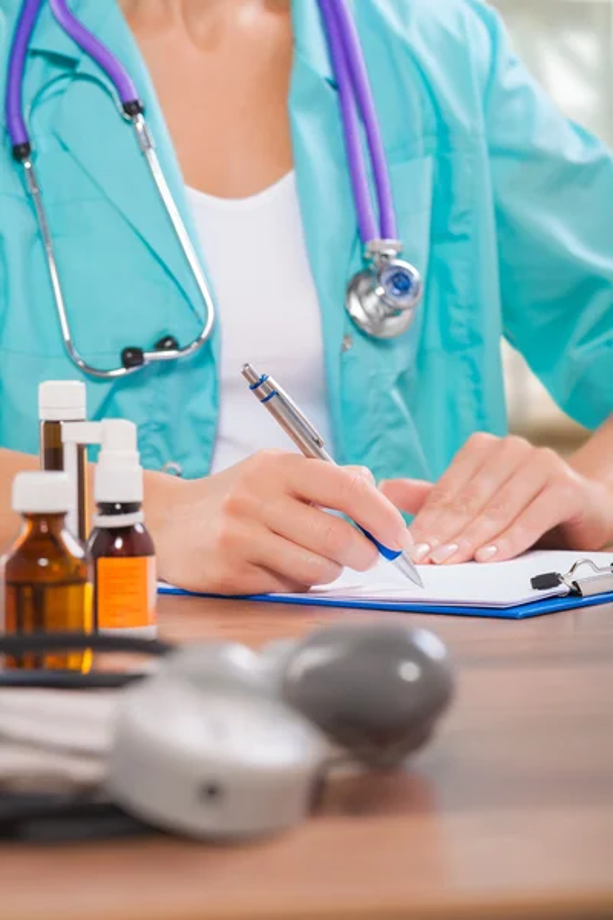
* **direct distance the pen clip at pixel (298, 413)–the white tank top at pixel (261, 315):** 438 millimeters
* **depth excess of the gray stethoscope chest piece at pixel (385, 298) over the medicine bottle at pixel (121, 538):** 533 millimeters
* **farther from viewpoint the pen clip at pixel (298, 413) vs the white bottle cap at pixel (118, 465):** the pen clip
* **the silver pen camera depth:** 929 millimeters
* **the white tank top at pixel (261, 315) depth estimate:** 1343 millimeters
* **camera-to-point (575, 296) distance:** 1433 millimeters
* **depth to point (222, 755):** 557 millimeters
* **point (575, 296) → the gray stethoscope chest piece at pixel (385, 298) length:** 189 millimeters
